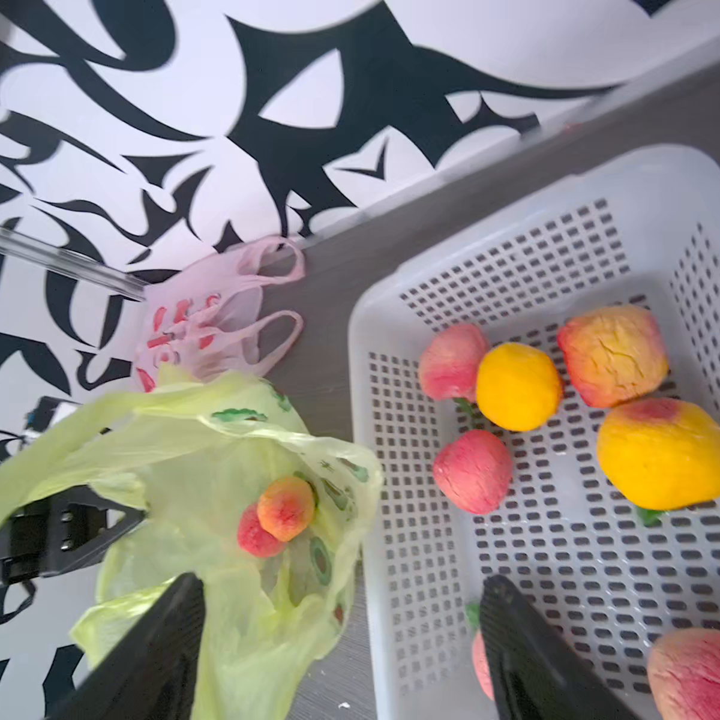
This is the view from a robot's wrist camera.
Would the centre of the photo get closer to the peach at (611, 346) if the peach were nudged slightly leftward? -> yes
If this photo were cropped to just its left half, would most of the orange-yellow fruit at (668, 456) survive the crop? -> no
